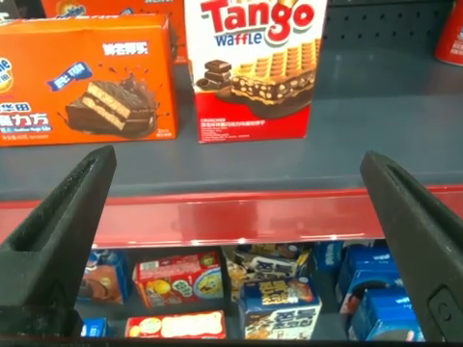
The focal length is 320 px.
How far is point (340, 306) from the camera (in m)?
0.562
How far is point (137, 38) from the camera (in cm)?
23.0
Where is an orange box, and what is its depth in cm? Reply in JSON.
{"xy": [59, 82], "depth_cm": 25.3}
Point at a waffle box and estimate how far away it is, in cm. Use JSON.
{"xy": [257, 66], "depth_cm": 24.0}
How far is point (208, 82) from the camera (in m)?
0.249
